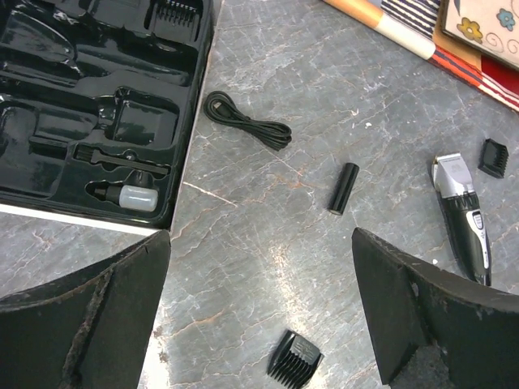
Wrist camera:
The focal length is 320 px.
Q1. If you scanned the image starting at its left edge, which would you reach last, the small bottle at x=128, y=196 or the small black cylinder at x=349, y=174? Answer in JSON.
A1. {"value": "the small black cylinder"}

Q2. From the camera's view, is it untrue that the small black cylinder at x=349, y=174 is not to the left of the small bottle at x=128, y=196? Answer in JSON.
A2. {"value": "no"}

